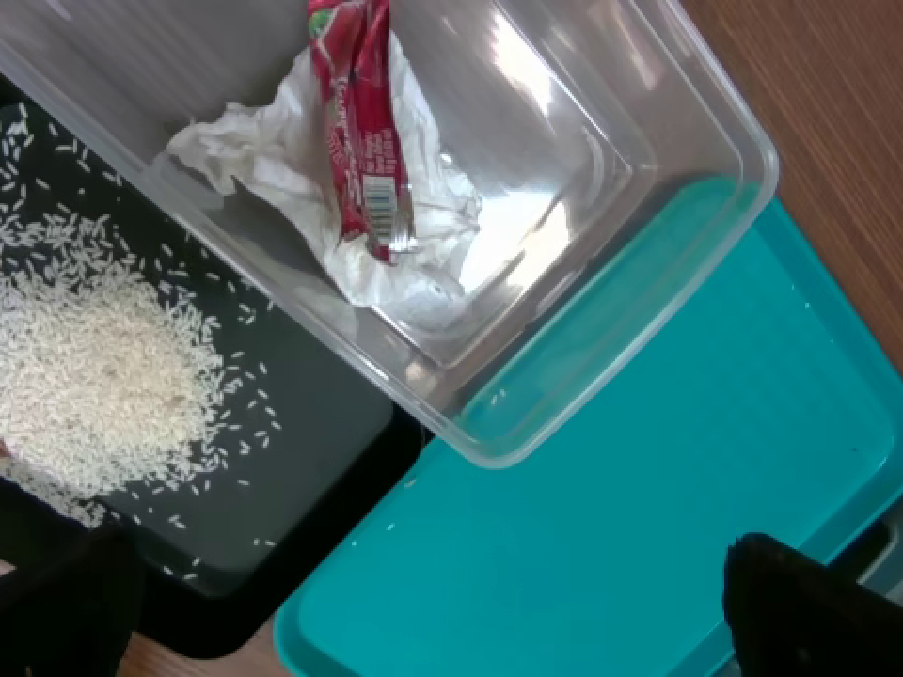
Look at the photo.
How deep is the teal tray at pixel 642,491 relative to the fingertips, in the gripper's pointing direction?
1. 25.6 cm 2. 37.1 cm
1
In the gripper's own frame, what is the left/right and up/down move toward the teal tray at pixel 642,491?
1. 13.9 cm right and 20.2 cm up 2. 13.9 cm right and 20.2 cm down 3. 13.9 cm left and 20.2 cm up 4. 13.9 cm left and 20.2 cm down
2
